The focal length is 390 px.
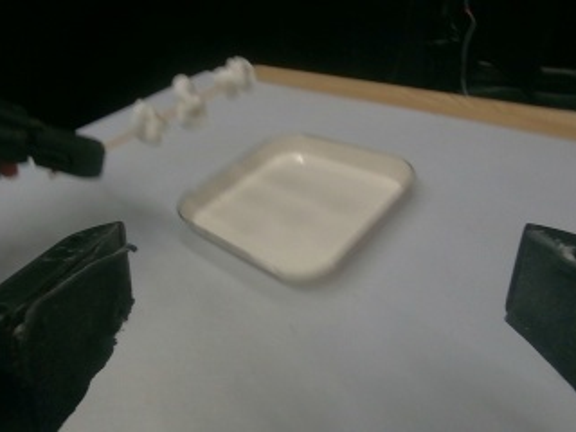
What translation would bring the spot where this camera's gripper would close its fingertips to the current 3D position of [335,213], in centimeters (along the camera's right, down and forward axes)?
(3.1, -0.9, 19.2)

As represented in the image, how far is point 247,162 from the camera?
0.363 metres

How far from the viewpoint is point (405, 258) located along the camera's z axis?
259 mm

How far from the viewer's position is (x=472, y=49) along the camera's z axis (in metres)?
1.717

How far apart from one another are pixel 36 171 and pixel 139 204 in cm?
18.7

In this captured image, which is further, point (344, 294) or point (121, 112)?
point (121, 112)

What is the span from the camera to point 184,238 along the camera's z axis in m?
0.310

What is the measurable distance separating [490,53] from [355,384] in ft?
6.106

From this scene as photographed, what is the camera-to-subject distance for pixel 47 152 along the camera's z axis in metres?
0.237

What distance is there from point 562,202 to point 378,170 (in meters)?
0.132

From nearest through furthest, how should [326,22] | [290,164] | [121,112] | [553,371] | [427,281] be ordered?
[553,371], [427,281], [290,164], [121,112], [326,22]

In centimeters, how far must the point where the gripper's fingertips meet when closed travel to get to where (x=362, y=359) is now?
12.2

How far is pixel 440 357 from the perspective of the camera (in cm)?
20.2

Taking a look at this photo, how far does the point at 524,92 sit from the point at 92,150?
1.790 metres

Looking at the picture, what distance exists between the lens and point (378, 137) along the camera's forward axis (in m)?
0.389

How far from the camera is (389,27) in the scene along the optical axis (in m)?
1.515

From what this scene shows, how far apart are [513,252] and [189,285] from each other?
0.212 m

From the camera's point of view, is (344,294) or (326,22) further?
(326,22)

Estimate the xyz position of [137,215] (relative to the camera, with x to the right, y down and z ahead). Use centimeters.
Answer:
(-13.5, -0.1, 34.7)

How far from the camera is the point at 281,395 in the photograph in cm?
19.9

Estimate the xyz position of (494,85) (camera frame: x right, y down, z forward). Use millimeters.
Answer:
(897, -569, 1717)

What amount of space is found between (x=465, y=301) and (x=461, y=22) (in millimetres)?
1777

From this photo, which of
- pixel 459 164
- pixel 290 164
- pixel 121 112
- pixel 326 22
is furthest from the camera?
pixel 326 22

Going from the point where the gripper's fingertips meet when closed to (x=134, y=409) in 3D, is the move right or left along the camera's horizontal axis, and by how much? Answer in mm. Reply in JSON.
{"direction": "left", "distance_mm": 87}

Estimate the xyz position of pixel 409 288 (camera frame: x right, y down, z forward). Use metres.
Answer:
(0.074, 0.044, 0.239)

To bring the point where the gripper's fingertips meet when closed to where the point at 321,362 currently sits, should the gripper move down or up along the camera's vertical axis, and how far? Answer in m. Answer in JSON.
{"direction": "down", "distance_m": 0.072}
